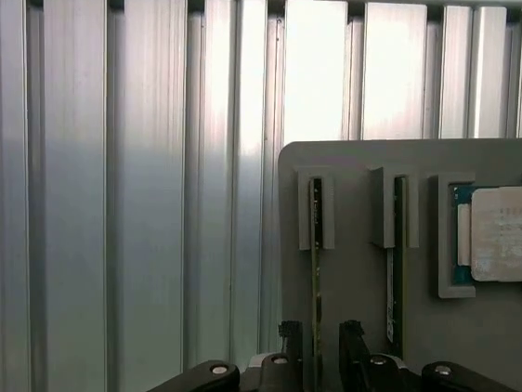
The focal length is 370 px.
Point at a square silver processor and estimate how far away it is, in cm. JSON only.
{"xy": [515, 225], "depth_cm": 16.3}
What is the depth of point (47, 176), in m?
0.181
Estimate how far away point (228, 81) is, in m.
0.181
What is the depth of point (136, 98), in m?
0.180
